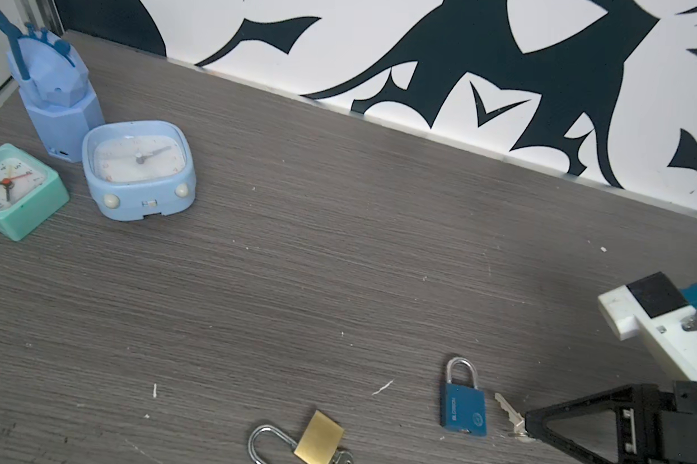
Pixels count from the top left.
1. Splitting the image down the middle and listing items per half, on which half's list, right or left, does the blue holder at [54, 89] not appear?
Right.
2. Which side of the brass padlock at [318, 441], right or left, should a spoon go if it must sit between the brass padlock at [318, 441] and the blue padlock at [463, 403] in the picture?
Right.
3. If this image were projected onto a thin translucent screen, which side of the brass padlock at [318, 441] would the silver key at [512, 413] seem to be on, left or right, to someone standing beside the projector?
Right.
